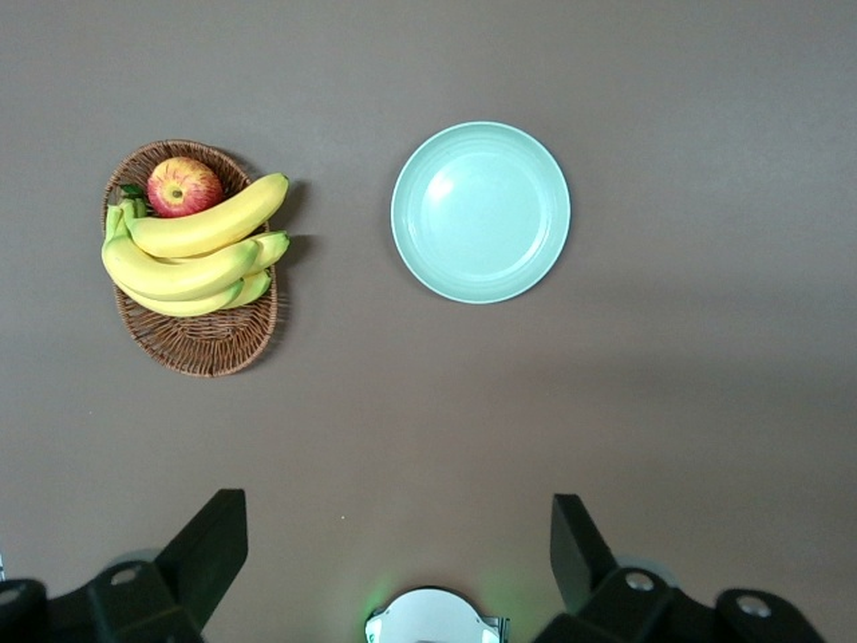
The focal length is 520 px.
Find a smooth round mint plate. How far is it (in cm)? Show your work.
Position in the image: (480, 208)
Endpoints: (480, 122), (480, 303)
Span in the image = 303 - 122 = 181 px
True span: about 19.8 cm
Distance from the camera = focal length * true span / span in the image = 520 * 19.8 / 181 = 56.9 cm
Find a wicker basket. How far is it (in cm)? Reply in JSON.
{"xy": [216, 344], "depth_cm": 65.5}
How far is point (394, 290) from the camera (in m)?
0.63
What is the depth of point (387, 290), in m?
0.63
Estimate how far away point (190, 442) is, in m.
0.70
